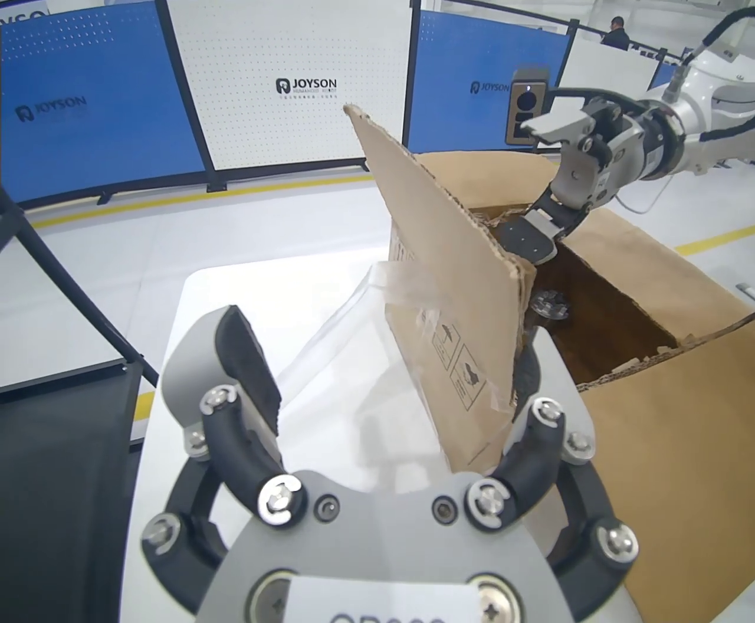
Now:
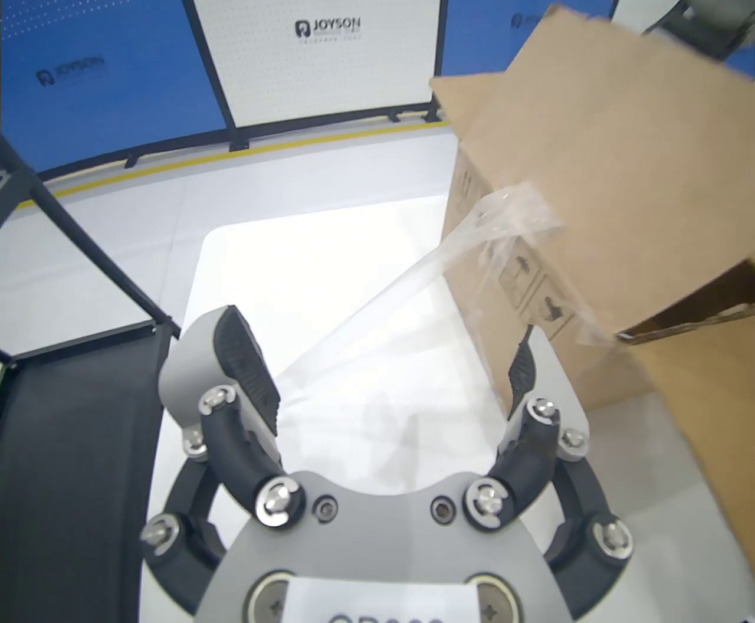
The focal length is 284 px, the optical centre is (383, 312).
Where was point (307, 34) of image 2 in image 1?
[286, 91]
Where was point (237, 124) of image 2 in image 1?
[216, 167]
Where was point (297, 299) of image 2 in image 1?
[275, 339]
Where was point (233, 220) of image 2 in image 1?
[208, 258]
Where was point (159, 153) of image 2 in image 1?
[136, 191]
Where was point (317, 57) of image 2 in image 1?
[296, 112]
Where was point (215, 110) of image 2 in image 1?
[195, 153]
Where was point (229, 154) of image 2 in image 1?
[206, 195]
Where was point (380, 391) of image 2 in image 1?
[350, 421]
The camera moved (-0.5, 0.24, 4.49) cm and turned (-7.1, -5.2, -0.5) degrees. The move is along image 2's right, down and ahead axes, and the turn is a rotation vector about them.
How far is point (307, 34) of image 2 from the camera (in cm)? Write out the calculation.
Match in image 1: (286, 91)
Lens distortion: too large to triangulate
Depth ≈ 158.3 cm
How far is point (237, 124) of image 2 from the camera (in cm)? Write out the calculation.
Match in image 1: (216, 167)
Lens distortion: too large to triangulate
Depth ≈ 182.6 cm
